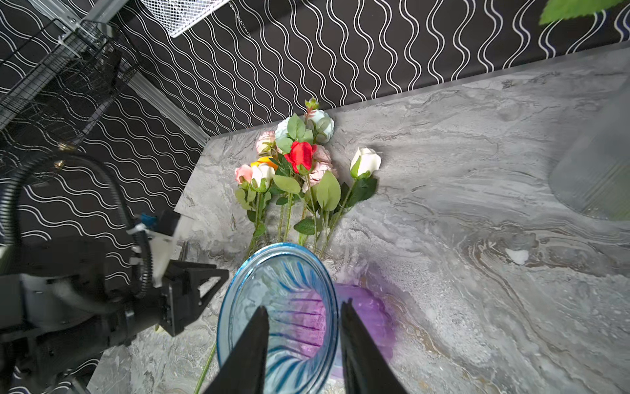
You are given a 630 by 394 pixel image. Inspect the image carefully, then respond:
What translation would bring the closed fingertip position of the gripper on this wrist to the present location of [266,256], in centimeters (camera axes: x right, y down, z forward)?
(-2.9, -0.1, 8.7)

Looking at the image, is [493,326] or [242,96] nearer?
[493,326]

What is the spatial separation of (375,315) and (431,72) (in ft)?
1.50

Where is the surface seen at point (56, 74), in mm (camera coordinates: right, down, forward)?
(-590, -263, 526)

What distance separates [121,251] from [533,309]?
0.88 m

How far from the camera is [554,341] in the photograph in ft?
0.75

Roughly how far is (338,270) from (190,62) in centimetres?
63.0

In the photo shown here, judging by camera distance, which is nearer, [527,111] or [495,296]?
[495,296]

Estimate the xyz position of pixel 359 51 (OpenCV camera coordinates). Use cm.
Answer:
(11.8, -27.9, 46.8)

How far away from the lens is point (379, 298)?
32.2 cm

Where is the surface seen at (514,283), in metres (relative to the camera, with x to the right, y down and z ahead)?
(0.253, 0.104, 0.263)

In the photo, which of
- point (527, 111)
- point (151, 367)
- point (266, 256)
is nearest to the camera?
point (266, 256)

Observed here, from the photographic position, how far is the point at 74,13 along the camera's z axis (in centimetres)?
54.2

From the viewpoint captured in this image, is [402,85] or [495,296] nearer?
[495,296]

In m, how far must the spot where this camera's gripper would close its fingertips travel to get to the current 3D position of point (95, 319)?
0.26

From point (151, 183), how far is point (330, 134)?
0.61 metres

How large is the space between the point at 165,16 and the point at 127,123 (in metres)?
0.44

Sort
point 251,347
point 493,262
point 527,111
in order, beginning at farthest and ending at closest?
point 527,111 > point 493,262 > point 251,347

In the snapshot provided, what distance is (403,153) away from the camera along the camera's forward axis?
41.3 cm

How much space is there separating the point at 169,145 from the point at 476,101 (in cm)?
86.9

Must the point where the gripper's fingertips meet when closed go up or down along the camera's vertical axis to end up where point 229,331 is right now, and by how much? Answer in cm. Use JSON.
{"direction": "down", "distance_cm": 5.0}

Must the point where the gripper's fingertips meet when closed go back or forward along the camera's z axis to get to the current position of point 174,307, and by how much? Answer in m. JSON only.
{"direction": "forward", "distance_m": 0.175}

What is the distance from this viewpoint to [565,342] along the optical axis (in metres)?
0.23

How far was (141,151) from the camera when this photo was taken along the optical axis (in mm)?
698

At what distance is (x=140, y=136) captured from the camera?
697 millimetres

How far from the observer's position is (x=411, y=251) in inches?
13.03

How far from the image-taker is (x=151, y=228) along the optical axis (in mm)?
282
